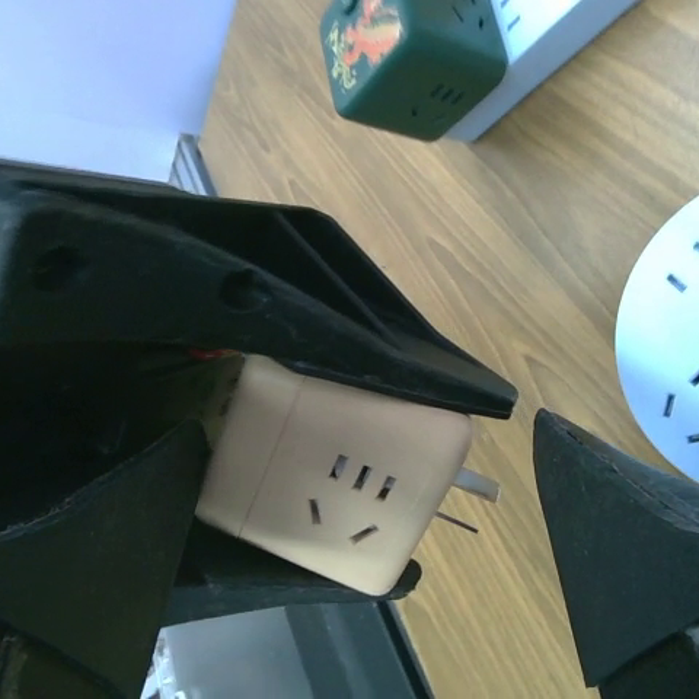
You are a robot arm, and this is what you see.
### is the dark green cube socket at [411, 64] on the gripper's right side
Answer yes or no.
yes

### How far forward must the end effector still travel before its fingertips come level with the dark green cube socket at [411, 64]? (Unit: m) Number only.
0.153

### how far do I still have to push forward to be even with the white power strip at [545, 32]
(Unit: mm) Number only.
169

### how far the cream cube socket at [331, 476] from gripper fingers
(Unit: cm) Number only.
1.6

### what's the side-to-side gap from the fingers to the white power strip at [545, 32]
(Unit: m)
right 0.071

